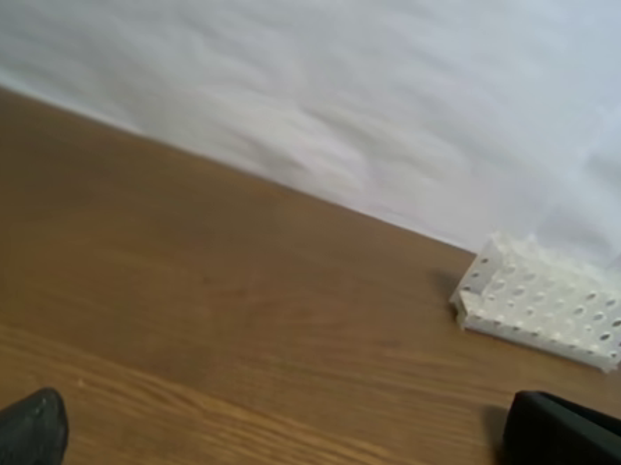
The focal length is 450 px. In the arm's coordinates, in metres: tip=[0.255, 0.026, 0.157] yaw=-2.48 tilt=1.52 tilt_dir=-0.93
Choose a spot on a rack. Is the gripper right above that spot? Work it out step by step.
Rack: at (557, 301)
Going straight down, the gripper lands: below the image
Gap right in the image ≈ 0.297 m
Gap up in the image ≈ 0.312 m
Image right, in the arm's axes = (cos(yaw), sin(yaw)) = (cos(-2.48), sin(-2.48)) = (-0.789, -0.614)
Image up, in the arm's axes = (-sin(yaw), cos(yaw)) = (0.614, -0.789)
Move = gap right × image right + gap up × image up = 0.297 × (-0.789, -0.614) + 0.312 × (0.614, -0.789) = (-0.043, -0.429) m
New position = tip + move = (0.255, 0.026) + (-0.043, -0.429) = (0.212, -0.403) m
Distance to move = √((-0.043)² + (-0.429)²) = 0.431 m
Lined up (within 0.02 m)? 0.431 ≥ 0.02, so no
